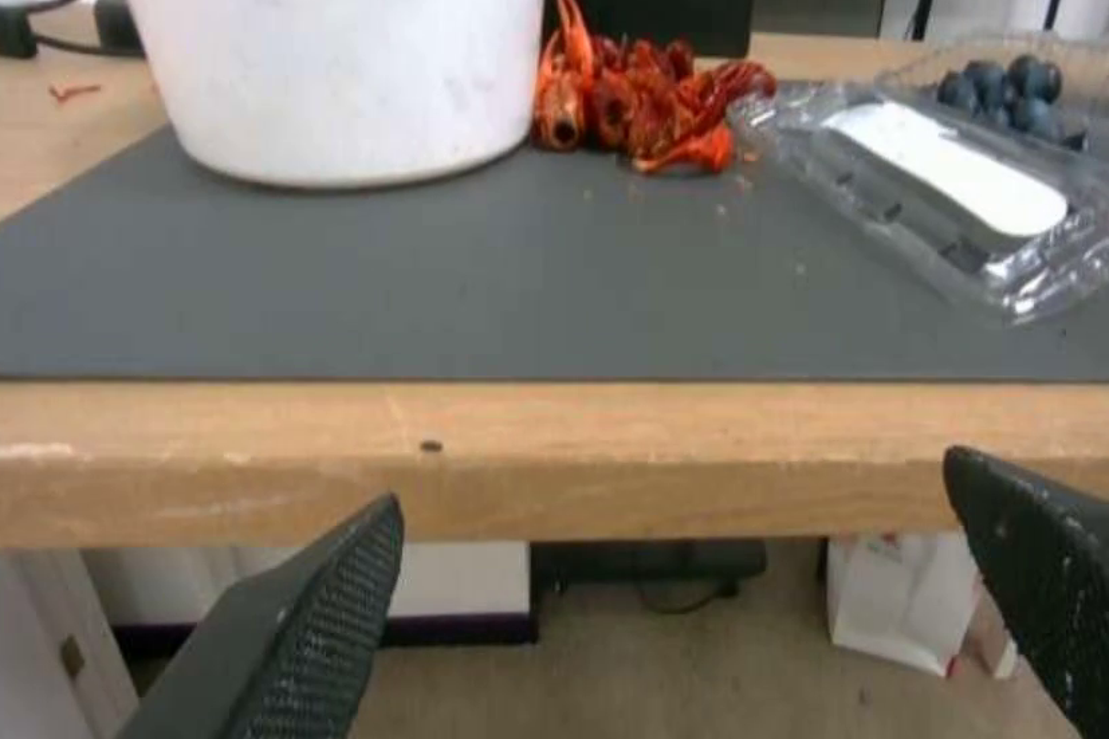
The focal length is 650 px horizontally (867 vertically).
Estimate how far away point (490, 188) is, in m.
0.32
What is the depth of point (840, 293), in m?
0.25
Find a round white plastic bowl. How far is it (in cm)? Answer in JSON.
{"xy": [314, 65], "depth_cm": 27.5}
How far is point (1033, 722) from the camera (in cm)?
107.7
